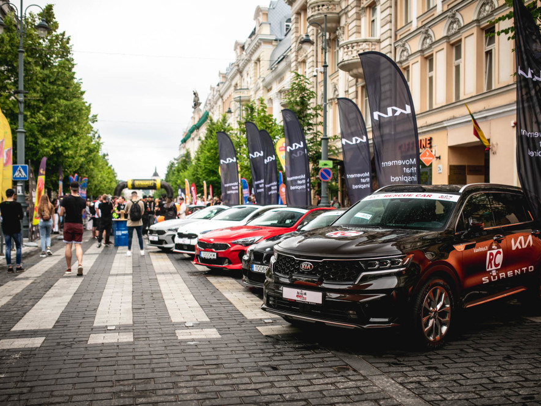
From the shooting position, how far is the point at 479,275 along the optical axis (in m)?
6.43

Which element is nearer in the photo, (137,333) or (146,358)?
(146,358)

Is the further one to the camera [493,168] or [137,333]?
[493,168]

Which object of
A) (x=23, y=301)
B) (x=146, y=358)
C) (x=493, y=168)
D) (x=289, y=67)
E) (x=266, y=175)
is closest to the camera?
(x=146, y=358)

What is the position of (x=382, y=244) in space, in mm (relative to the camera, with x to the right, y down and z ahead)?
(1165, 428, 5671)

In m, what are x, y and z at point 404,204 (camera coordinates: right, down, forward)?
(1.71, 0.02, 6.93)

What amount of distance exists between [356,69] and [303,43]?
3.94 metres

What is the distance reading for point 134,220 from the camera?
1627cm

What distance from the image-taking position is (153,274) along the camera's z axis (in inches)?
473

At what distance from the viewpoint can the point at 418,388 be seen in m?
4.53

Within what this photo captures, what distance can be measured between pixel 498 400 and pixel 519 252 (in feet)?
11.2

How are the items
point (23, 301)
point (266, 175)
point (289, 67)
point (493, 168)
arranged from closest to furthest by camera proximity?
point (23, 301)
point (493, 168)
point (266, 175)
point (289, 67)

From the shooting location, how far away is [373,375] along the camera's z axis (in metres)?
4.86

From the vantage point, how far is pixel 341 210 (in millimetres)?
10241

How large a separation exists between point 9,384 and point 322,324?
2.94 m

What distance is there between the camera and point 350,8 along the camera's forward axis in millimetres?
30245

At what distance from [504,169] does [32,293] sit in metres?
14.4

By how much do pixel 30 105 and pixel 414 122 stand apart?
1163 inches

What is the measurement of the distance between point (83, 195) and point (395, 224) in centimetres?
3689

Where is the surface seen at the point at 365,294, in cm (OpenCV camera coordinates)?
(94, 90, 538)

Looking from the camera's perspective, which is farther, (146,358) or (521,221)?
(521,221)

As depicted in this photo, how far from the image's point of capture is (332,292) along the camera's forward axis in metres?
5.54

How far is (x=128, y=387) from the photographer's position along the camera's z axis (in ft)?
14.8
